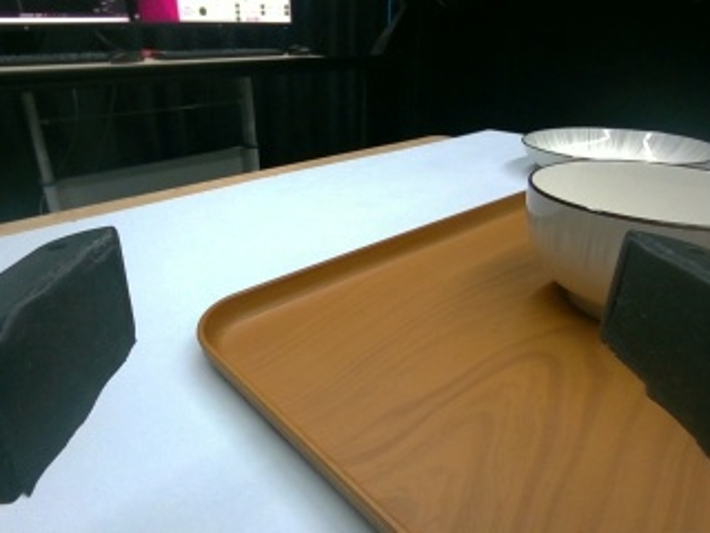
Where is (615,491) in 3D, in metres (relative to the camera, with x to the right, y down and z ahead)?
(0.081, 0.070, 0.153)

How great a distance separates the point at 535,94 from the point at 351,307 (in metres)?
0.959

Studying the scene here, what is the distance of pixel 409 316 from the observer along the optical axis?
24.8 cm

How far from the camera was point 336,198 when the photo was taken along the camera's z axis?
1.443 ft

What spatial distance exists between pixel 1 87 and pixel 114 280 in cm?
109.9

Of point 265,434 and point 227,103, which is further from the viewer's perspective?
point 227,103

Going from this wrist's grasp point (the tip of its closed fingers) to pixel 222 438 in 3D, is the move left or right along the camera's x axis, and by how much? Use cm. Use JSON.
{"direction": "left", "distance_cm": 4.9}

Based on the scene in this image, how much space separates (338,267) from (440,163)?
1.070ft

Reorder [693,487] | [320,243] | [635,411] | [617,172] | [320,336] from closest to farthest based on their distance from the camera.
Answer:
[693,487] → [635,411] → [320,336] → [617,172] → [320,243]

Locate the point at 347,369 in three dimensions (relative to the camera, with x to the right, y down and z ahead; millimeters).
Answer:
(-4, 45, 208)

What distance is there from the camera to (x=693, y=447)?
17.0 centimetres

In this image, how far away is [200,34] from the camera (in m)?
1.605

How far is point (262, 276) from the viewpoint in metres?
0.294

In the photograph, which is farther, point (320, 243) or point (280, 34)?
point (280, 34)

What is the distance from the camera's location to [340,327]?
0.239 meters

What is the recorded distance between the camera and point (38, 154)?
138.0 centimetres

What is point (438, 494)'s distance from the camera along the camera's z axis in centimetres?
15.1

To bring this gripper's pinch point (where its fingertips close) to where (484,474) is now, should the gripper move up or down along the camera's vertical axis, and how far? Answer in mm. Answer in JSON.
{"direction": "down", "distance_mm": 72}

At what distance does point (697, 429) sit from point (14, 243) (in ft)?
1.325

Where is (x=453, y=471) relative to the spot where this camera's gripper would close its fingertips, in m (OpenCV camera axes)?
(0.032, 0.072, 0.052)

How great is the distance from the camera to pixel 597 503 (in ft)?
0.490

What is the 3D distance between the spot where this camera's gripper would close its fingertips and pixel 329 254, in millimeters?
219

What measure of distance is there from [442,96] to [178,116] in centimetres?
104.0

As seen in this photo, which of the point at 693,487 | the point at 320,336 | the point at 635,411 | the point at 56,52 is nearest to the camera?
the point at 693,487

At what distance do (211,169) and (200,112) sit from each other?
0.251 meters

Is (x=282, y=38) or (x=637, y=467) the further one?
(x=282, y=38)

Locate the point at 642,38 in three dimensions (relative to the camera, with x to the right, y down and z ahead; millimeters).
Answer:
(479, -380, 819)
